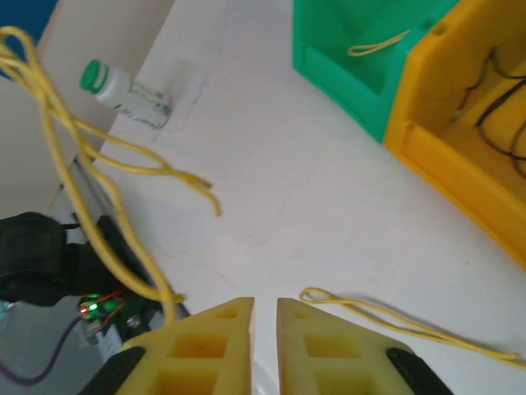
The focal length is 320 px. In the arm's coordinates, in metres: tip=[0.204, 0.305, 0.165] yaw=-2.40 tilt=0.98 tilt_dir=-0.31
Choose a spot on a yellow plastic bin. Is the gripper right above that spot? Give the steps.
Yellow plastic bin: at (459, 136)
Going straight down, the gripper lands at: (404, 313)
Gap right in the image ≈ 0.050 m
Gap up in the image ≈ 0.108 m
Image right, in the arm's axes = (cos(yaw), sin(yaw)) = (cos(-2.40), sin(-2.40)) = (-0.737, -0.675)
Image up, in the arm's axes = (-sin(yaw), cos(yaw)) = (0.675, -0.737)
Move = gap right · image right + gap up · image up = 0.050 · (-0.737, -0.675) + 0.108 · (0.675, -0.737) = (0.036, -0.113) m
New position = tip + move = (0.204, 0.305) + (0.036, -0.113) = (0.240, 0.192) m
Length of the move = √(0.036² + (-0.113)²) = 0.119 m
Lined up (within 0.02 m)? 0.119 ≥ 0.02, so no
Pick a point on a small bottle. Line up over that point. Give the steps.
Small bottle: at (112, 85)
Going straight down, the gripper lands at: (404, 313)
Gap right in the image ≈ -0.279 m
Gap up in the image ≈ 0.253 m
Image right, in the arm's axes = (cos(yaw), sin(yaw)) = (cos(-2.40), sin(-2.40)) = (-0.737, -0.675)
Image up, in the arm's axes = (-sin(yaw), cos(yaw)) = (0.675, -0.737)
Move = gap right · image right + gap up · image up = -0.279 · (-0.737, -0.675) + 0.253 · (0.675, -0.737) = (0.376, 0.002) m
New position = tip + move = (0.204, 0.305) + (0.376, 0.002) = (0.580, 0.307) m
Length of the move = √(0.376² + 0.002²) = 0.376 m
Lined up before moving (within 0.02 m)? 0.376 ≥ 0.02, so no
